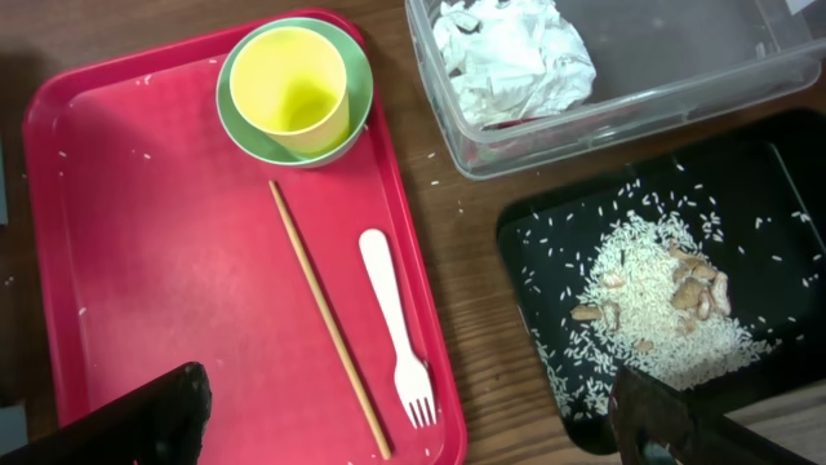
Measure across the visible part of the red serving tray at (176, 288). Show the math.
Actual size ≈ 29.9 cm
Edges: (47, 322), (413, 228)
Size in the image = √((413 - 47)² + (322 - 228)²) = 378 px
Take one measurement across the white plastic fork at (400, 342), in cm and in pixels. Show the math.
Actual size ≈ 15.8 cm
Edges: (367, 230), (425, 425)
Size in the image = √((425 - 367)² + (425 - 230)²) = 203 px
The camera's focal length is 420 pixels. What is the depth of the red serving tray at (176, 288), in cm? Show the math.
Distance from the camera = focal length × actual size / size in the image = 420 × 29.9 / 378 = 33.2 cm
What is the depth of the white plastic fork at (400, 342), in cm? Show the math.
Distance from the camera = focal length × actual size / size in the image = 420 × 15.8 / 203 = 32.7 cm
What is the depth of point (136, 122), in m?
0.36
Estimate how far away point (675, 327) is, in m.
0.32
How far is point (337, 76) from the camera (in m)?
0.29
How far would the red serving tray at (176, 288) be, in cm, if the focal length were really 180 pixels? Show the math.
Distance from the camera = focal length × actual size / size in the image = 180 × 29.9 / 378 = 14.2 cm
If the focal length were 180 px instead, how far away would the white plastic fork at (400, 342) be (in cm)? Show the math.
Distance from the camera = focal length × actual size / size in the image = 180 × 15.8 / 203 = 14.0 cm
